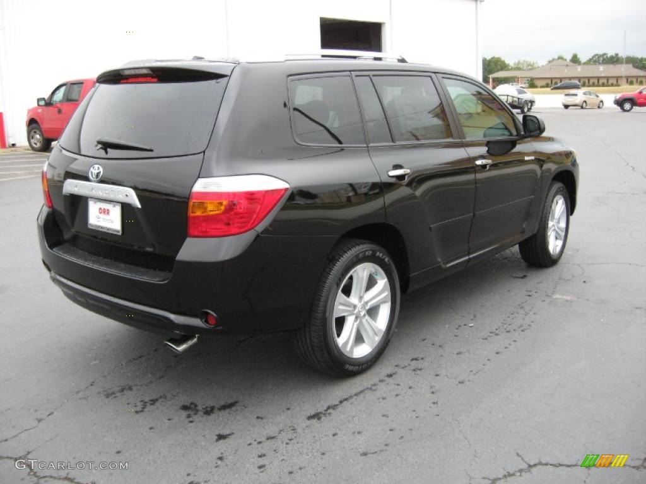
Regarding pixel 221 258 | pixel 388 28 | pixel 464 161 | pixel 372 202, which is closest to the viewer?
pixel 221 258

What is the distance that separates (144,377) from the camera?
12.4 ft

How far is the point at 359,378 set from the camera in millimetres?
3707

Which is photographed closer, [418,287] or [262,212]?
[262,212]

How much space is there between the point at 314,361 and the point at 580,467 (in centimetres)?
142

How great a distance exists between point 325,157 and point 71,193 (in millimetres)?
1447

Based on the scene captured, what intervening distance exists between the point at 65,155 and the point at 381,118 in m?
1.90

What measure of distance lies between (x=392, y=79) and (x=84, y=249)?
219 centimetres

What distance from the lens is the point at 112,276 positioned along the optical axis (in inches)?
129

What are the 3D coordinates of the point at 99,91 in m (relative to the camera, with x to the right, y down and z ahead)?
(-1.35, -0.91, 3.80)

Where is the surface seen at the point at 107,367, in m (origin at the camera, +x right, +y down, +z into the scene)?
(-1.34, 0.78, 3.92)

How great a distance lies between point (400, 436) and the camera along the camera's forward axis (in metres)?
3.08

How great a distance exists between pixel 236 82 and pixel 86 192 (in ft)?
3.39

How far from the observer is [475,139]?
4.59 metres

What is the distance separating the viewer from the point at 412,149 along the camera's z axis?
157 inches

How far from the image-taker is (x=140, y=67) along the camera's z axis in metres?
3.48

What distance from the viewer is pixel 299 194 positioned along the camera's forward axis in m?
3.17

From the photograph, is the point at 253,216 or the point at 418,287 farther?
the point at 418,287

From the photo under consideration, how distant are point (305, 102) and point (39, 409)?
87.3 inches

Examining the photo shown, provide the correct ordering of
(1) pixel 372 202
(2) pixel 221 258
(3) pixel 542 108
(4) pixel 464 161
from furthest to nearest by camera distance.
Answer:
(3) pixel 542 108
(4) pixel 464 161
(1) pixel 372 202
(2) pixel 221 258

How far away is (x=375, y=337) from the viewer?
379cm

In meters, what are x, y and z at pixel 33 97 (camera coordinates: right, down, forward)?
(-8.77, -4.38, 19.03)

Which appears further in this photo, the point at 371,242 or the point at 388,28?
the point at 388,28
